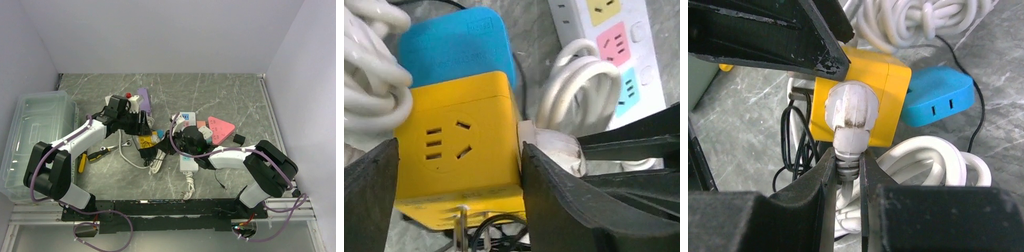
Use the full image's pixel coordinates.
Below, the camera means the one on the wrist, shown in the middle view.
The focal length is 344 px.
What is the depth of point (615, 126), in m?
0.30
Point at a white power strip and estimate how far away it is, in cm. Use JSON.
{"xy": [603, 11], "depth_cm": 26.7}
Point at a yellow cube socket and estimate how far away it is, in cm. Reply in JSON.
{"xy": [460, 145], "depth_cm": 14.4}
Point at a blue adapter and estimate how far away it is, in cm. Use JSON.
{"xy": [455, 46], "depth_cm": 18.6}
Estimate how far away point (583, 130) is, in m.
0.20
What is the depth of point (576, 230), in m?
0.07
